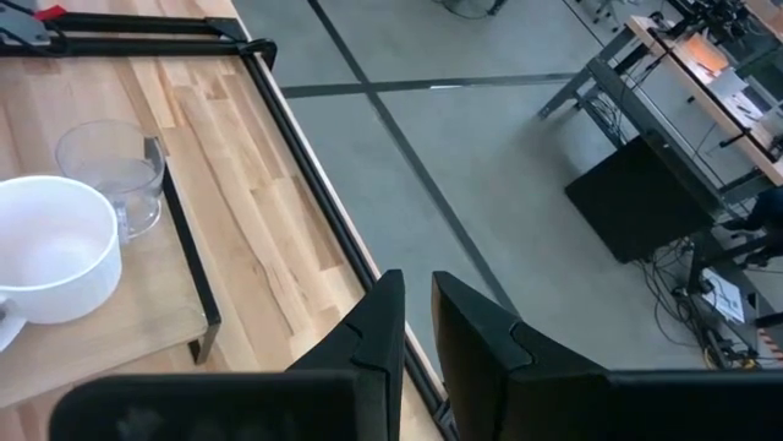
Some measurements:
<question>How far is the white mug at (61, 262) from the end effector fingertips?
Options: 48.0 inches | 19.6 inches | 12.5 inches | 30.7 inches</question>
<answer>12.5 inches</answer>
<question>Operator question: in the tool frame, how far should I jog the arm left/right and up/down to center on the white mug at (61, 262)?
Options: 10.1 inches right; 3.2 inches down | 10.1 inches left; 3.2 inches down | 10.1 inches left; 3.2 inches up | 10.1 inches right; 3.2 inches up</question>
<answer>10.1 inches left; 3.2 inches down</answer>
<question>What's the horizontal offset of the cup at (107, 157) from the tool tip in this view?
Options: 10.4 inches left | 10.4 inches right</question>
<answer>10.4 inches left</answer>
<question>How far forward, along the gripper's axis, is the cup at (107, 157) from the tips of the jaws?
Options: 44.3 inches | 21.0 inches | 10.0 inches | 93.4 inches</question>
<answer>10.0 inches</answer>
